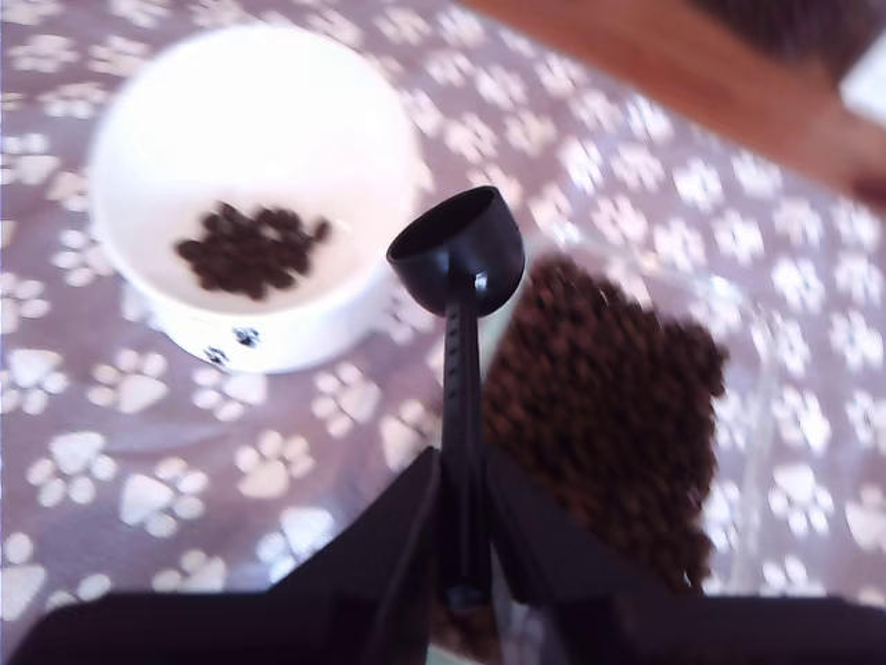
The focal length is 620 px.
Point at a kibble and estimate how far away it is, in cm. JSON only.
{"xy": [244, 255], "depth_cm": 27.2}
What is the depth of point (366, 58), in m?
0.391
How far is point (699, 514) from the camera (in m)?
0.244
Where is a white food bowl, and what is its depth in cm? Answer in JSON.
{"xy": [251, 117], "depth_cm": 27.7}
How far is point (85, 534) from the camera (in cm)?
24.6
